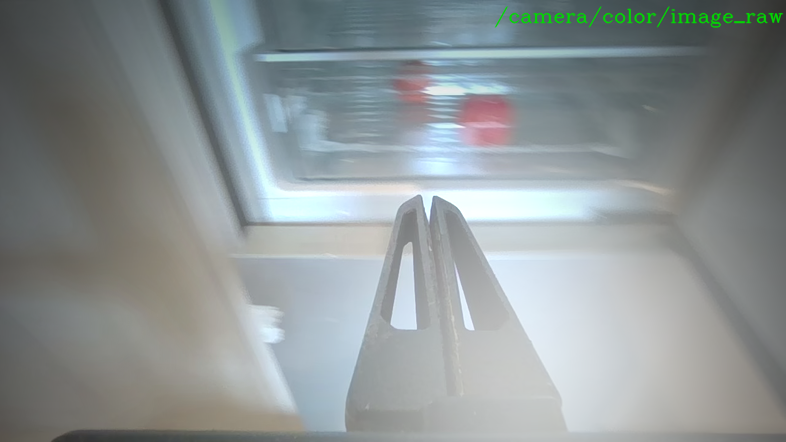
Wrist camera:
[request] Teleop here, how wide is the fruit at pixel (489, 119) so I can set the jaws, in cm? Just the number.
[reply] 7.5
